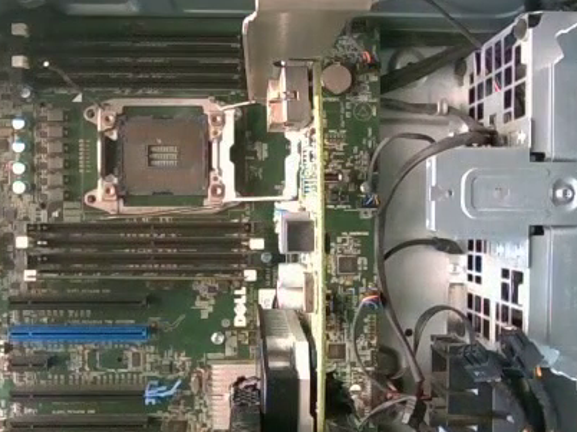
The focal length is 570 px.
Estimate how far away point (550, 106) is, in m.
0.30
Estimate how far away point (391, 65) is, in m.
0.39
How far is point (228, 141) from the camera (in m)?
0.36
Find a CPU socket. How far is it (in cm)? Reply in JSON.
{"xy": [161, 147], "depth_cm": 37.1}
